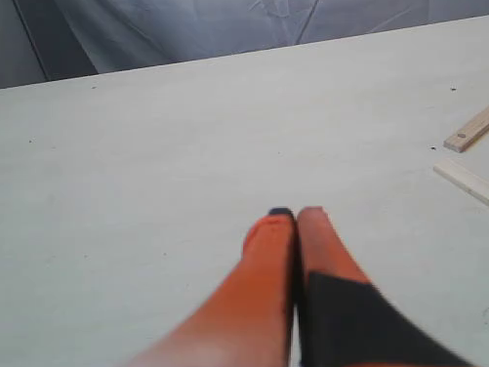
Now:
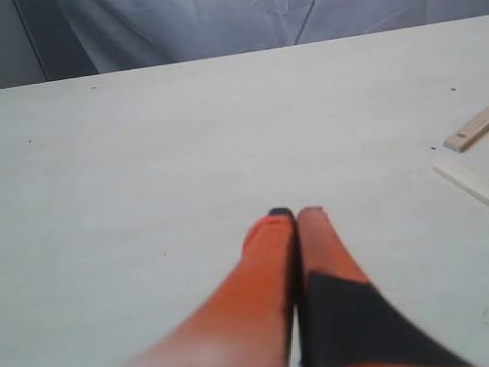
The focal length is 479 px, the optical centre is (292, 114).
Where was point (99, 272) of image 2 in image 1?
[96, 272]
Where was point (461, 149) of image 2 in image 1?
[461, 149]
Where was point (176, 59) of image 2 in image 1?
[177, 58]
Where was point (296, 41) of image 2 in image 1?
[297, 41]
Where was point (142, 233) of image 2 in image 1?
[140, 233]
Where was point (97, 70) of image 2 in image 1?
[96, 70]
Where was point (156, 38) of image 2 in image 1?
[157, 38]
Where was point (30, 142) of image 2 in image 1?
[30, 141]
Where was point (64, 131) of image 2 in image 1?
[64, 131]
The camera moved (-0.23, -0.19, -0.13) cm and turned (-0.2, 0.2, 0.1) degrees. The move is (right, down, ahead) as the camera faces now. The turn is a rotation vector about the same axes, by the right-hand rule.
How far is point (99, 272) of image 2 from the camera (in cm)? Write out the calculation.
Match in image 1: (96, 272)
Lens distortion: small
With the camera's turn undone = (96, 272) rotated by (0.2, -0.2, -0.1) degrees = (95, 271)
Parallax in x = 95 - 99 = -4 px, too small to triangulate
Estimated depth ≈ 37.3 cm
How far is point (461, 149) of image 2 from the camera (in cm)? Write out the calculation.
Match in image 1: (461, 149)
Lens distortion: small
With the camera's turn undone = (461, 149) rotated by (0.2, -0.2, -0.1) degrees = (459, 147)
Parallax in x = 459 - 461 = -2 px, too small to triangulate
Estimated depth ≈ 45.5 cm
